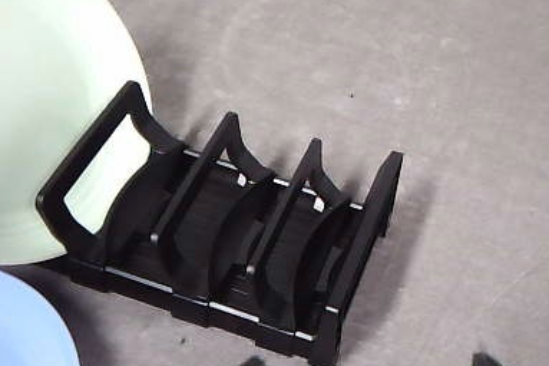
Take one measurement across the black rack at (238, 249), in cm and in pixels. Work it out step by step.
Physical size ≈ 18.1 cm
Opposite edges: (66, 157), (366, 262)
Apparent size = √((366 − 66)² + (262 − 157)²) = 318 px
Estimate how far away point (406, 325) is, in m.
0.416
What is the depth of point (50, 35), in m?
0.427
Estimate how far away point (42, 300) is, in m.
0.368
